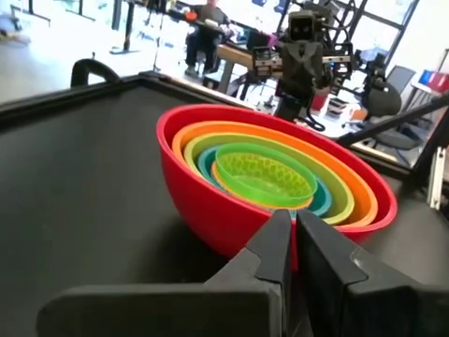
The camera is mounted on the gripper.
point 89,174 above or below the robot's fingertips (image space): above
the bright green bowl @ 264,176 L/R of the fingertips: left
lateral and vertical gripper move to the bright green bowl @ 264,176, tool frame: left 1 centimeter, down 8 centimeters
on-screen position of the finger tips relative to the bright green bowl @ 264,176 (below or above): below
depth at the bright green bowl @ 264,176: 39 centimeters
